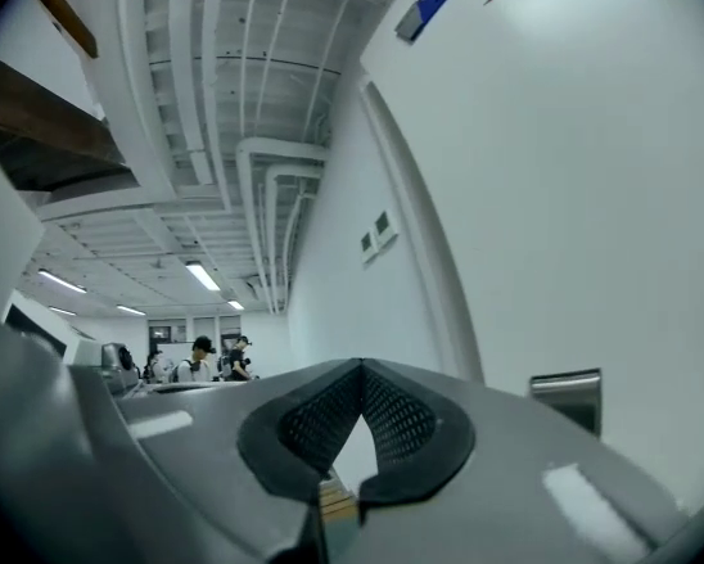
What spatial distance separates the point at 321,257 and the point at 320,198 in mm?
381

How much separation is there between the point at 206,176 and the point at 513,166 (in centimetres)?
147.8

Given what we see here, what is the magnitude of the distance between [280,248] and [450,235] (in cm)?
213.7

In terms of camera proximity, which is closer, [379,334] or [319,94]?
[379,334]

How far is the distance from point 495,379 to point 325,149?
3.980 feet

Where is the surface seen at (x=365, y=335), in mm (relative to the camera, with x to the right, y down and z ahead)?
(47, 191, 675)

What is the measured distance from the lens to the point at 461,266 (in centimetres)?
22.7

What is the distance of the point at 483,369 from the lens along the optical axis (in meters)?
0.202

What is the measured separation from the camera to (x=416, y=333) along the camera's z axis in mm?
420

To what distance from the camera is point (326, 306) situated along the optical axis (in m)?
1.132

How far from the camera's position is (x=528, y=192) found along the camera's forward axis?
0.141 metres

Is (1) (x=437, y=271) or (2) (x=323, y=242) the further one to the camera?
(2) (x=323, y=242)

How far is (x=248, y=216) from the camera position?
1.359m

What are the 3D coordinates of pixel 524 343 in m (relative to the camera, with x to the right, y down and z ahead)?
(0.180, 0.069, 0.158)

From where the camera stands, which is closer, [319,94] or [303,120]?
[319,94]

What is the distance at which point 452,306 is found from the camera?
30.7cm

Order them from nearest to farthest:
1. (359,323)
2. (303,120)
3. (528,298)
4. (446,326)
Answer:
(528,298) < (446,326) < (359,323) < (303,120)

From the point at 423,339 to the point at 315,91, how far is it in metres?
1.162

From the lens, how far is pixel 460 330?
29.3cm

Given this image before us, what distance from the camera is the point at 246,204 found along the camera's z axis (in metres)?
1.226

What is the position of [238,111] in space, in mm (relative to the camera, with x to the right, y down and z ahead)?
(-714, -1016, 833)

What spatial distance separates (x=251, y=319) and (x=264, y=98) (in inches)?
147.00

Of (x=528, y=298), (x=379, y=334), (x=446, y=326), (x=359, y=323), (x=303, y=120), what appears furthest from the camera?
(x=303, y=120)
